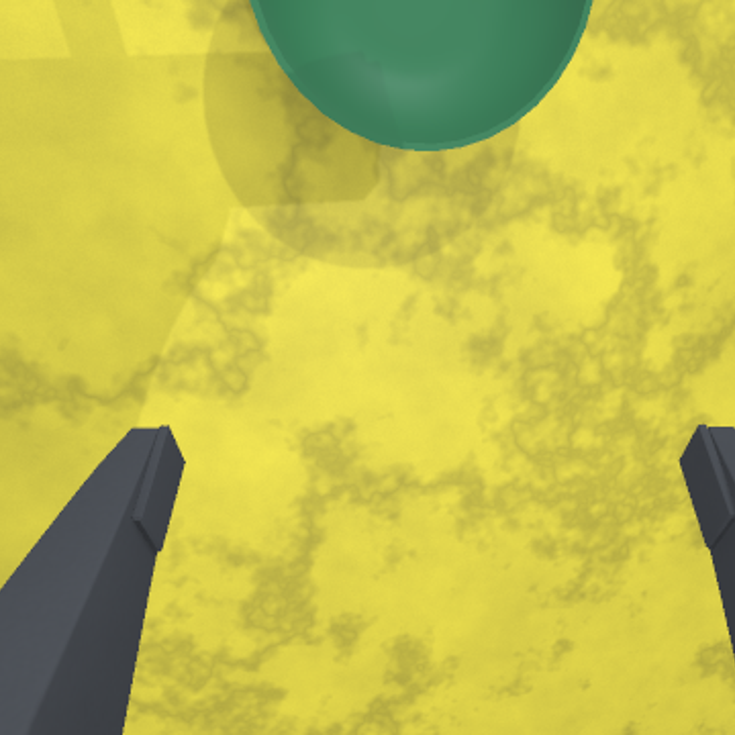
What is the projected distance from the fingertips to the surface at <37, 478> along the approach direction? Report lengths in inches.
5
sideways move needed to align with the surface at <201, 125>? Report lengths in inches. Use signs: + is right.
-4
From the camera, how far is the surface at <201, 125>? Report lengths in inches.
11
